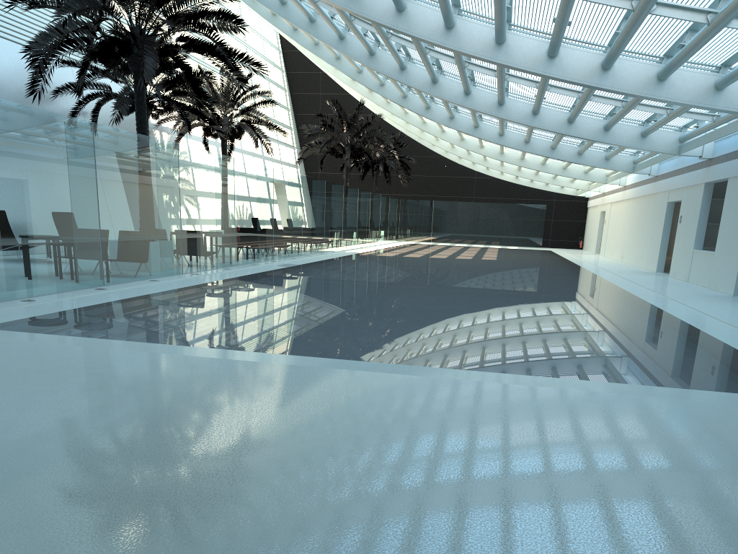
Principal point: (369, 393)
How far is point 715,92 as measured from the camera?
10776 millimetres

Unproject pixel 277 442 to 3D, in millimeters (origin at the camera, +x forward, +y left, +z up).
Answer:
(3773, 552, -291)

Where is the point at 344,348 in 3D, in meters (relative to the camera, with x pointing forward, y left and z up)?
(6.79, 0.27, 0.49)

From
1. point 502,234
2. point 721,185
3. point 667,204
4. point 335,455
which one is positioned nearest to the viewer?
point 335,455

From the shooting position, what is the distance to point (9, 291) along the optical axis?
28.9 ft

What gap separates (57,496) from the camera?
295 centimetres

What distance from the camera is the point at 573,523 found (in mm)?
2904

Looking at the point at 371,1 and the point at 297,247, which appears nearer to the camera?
the point at 371,1

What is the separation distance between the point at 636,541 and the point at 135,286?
10273 mm

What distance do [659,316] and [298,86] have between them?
124 feet

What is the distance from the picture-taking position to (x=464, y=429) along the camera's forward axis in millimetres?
4161

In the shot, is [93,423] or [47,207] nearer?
[93,423]

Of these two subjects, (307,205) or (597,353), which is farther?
(307,205)

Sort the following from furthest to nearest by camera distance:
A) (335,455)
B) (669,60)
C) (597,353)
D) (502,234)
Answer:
(502,234), (669,60), (597,353), (335,455)

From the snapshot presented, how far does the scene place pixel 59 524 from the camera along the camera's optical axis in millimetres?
2689

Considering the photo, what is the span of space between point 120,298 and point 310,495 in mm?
7925

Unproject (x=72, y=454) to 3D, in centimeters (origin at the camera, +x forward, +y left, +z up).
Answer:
(345, 163, -33)

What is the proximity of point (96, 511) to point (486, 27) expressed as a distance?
11467 millimetres

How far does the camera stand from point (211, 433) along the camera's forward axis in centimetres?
387

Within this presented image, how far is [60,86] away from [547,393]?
1869 centimetres

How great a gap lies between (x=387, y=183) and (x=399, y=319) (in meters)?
34.3

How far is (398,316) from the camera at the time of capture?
926 cm

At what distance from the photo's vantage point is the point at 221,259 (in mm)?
15428
